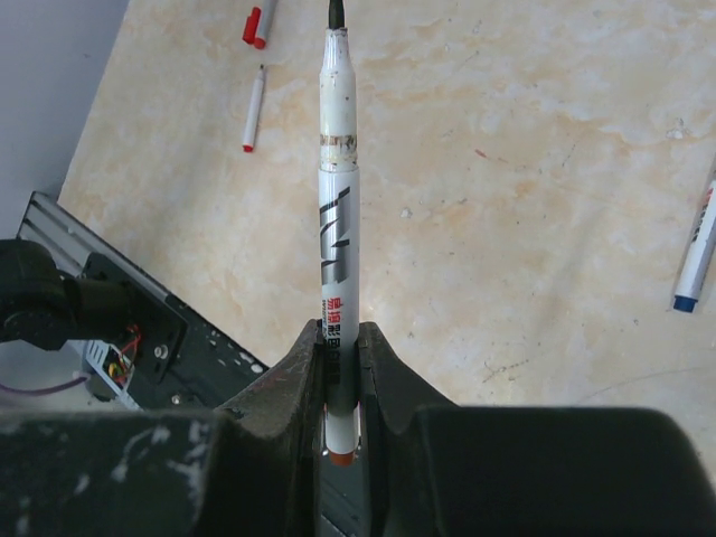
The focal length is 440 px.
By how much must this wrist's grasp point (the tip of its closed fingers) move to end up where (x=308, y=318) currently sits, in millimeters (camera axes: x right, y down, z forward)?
(-37, 18, 213)

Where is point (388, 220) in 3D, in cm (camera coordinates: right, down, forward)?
(2.4, -3.9, 33.6)

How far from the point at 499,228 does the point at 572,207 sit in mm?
46

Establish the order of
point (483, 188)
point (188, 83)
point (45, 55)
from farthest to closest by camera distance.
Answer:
point (45, 55) > point (188, 83) > point (483, 188)

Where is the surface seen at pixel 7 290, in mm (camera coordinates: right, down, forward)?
(-282, 15, 349)

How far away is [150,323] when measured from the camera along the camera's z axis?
44.9 cm

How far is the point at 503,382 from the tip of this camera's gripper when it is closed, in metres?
0.17

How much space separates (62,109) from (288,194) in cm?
45.7

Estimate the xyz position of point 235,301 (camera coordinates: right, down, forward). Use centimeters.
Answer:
(-11.3, 2.7, 40.6)

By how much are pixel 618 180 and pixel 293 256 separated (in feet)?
0.81

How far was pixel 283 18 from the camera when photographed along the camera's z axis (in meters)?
0.42

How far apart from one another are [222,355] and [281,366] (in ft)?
1.05

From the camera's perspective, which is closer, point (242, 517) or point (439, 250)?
point (242, 517)

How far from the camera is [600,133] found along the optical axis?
26.8cm

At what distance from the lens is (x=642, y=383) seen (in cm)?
24.1

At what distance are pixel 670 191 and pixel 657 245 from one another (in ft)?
0.10

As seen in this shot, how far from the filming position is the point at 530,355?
0.27m

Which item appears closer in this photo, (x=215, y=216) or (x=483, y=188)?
(x=483, y=188)

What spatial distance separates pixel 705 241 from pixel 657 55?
117 mm

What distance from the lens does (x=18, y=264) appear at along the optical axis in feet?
1.21

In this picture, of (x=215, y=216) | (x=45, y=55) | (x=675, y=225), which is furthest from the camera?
(x=45, y=55)

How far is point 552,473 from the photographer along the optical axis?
3.2 cm

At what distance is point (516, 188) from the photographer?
0.953 feet

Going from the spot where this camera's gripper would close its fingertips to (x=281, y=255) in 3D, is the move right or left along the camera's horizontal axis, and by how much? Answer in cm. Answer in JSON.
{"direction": "left", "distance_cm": 6.3}

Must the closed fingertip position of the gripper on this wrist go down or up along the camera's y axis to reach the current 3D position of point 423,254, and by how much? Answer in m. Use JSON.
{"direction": "up", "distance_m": 0.033}

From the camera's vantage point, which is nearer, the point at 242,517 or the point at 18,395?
the point at 242,517

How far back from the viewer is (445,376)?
0.30 m
